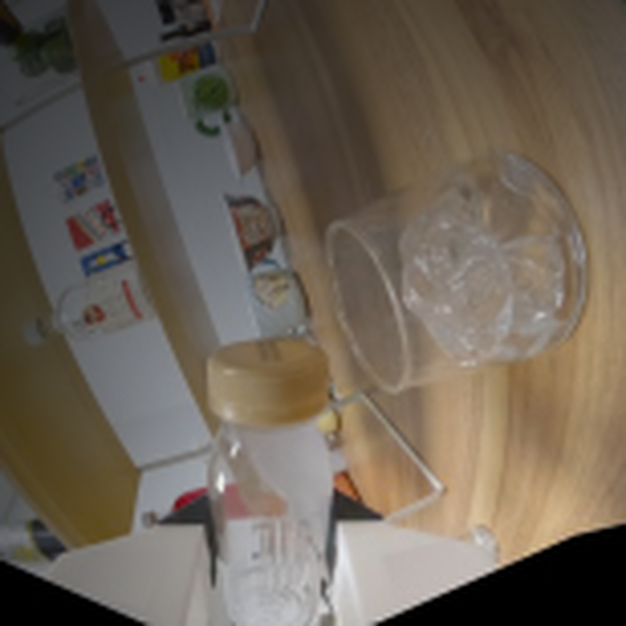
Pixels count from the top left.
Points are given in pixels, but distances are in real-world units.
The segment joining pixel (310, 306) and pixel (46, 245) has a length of 1.89 m.
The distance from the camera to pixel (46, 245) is 1.63 m.
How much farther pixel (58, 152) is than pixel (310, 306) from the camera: 0.89 m.
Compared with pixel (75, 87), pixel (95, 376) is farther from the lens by 1.67 m.
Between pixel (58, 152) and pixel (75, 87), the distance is 1.86 m.
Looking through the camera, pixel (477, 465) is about 0.21 m away.
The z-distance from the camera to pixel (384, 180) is 0.22 m.
